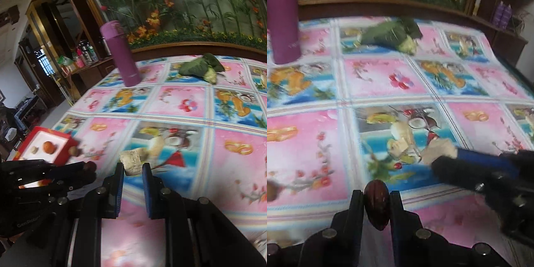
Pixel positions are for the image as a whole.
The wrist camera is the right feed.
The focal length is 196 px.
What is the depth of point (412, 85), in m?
0.31
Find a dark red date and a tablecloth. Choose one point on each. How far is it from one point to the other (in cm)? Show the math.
Dark red date: at (375, 207), depth ≈ 11.5 cm
Tablecloth: at (301, 153), depth ≈ 20.8 cm
Gap across the image ≈ 8.7 cm
Depth gap = 20.8 - 11.5 = 9.3 cm
Straight-line distance = √(gap across the image² + depth gap²) = √(8.7² + 9.3²) = 12.7 cm
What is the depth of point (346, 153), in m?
0.21
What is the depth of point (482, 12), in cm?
112.6
